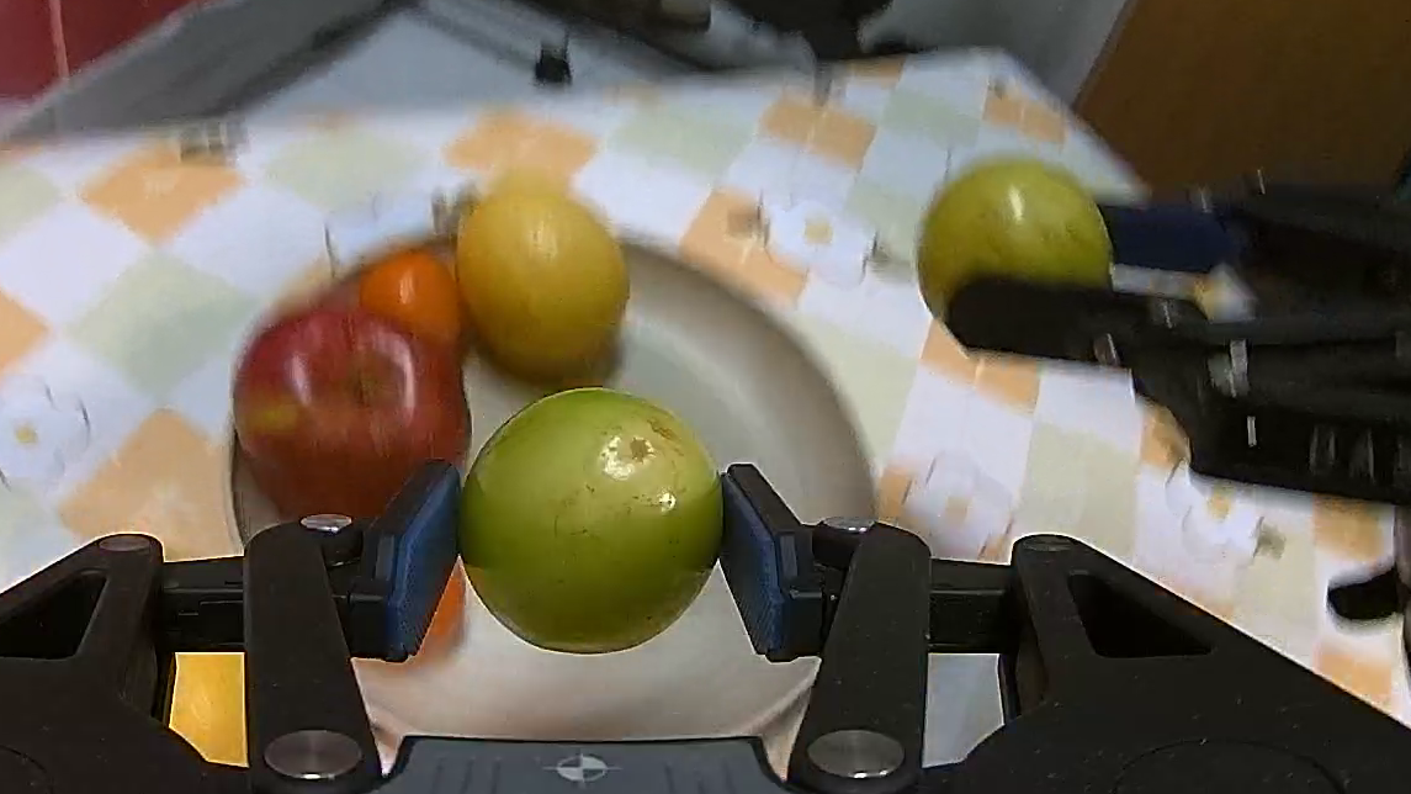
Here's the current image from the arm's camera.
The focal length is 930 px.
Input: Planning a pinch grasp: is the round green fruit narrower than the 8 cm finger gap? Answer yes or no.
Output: yes
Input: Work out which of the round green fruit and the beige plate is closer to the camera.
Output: the round green fruit
